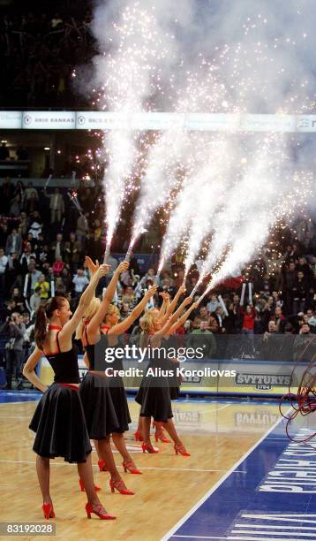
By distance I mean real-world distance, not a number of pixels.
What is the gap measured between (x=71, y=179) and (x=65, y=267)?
219 inches

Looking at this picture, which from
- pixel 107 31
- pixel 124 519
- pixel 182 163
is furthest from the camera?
pixel 182 163

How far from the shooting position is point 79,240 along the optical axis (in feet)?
80.8

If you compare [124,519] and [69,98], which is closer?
[124,519]

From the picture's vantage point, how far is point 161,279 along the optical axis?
2142cm

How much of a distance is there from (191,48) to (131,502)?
13193 millimetres

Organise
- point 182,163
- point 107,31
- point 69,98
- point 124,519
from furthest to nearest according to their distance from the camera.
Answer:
point 69,98 → point 182,163 → point 107,31 → point 124,519

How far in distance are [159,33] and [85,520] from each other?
42.2 ft

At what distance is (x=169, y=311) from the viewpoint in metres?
11.4

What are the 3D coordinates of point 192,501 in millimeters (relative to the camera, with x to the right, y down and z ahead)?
(331, 2192, 8336)

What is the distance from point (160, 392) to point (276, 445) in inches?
83.6

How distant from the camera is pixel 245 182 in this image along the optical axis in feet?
66.4

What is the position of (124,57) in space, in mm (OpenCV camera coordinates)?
(-596, -3823, 15812)

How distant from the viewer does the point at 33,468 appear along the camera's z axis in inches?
405

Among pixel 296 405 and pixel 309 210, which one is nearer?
pixel 296 405

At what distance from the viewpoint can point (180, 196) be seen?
67.3 ft

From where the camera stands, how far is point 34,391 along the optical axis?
2048 cm

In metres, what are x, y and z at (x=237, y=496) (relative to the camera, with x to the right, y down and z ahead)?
(0.77, 2.21, 8.59)

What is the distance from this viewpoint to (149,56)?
18781mm

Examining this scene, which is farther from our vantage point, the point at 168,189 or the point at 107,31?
the point at 168,189

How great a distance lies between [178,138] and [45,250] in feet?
16.2

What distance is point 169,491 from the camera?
8859 millimetres

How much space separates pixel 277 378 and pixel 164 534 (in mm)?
12392
